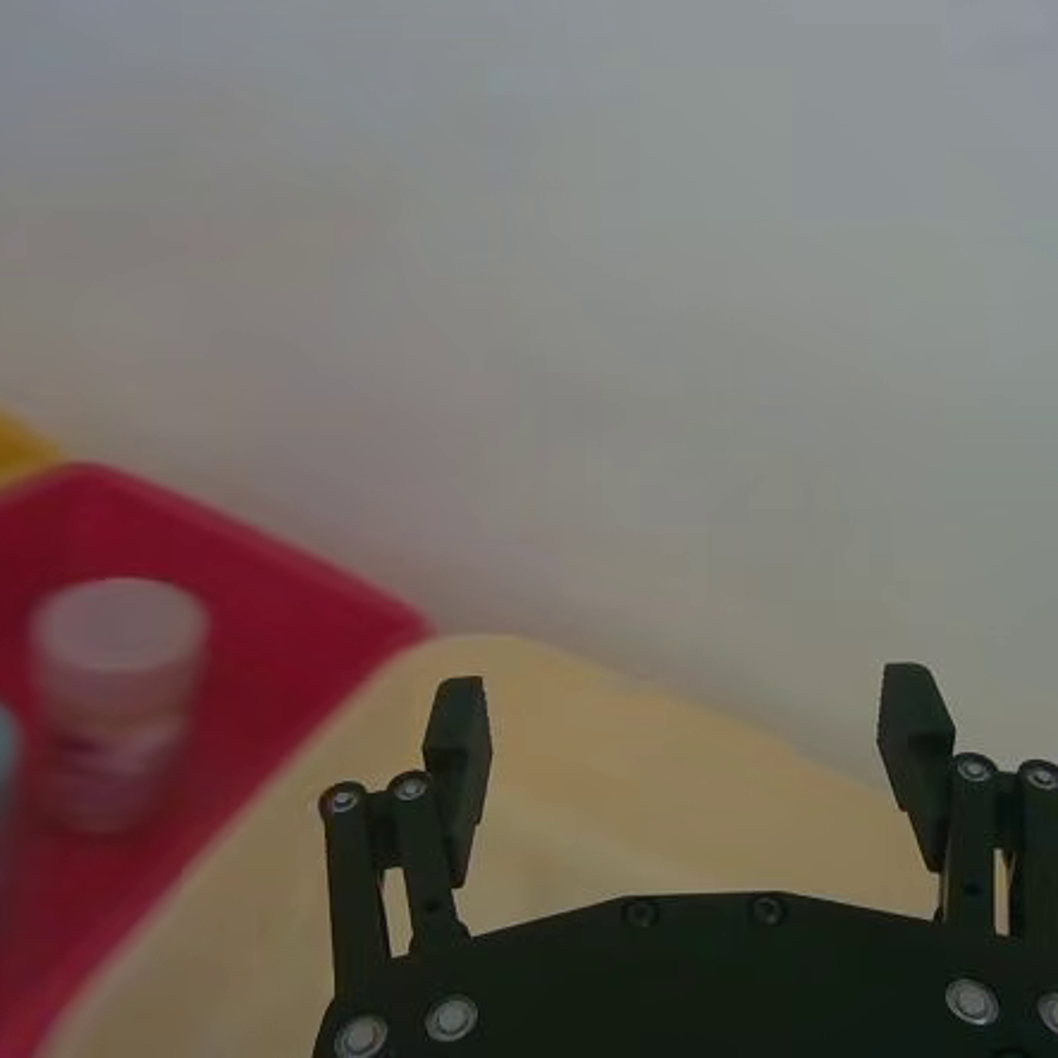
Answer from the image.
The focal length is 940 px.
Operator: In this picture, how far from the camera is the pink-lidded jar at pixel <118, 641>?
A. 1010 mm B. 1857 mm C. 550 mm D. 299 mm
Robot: D
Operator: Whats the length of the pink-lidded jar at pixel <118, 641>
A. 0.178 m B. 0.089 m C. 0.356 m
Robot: B
